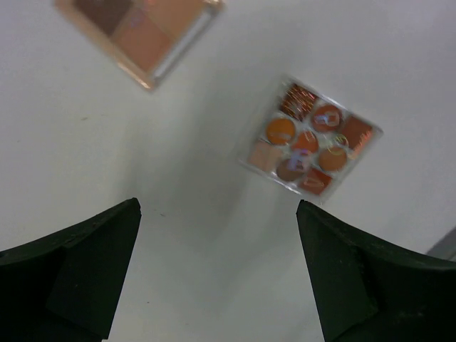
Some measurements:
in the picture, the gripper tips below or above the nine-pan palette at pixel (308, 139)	Below.
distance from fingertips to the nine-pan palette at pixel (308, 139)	8.0 centimetres.
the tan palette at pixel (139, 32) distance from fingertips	10.9 centimetres.
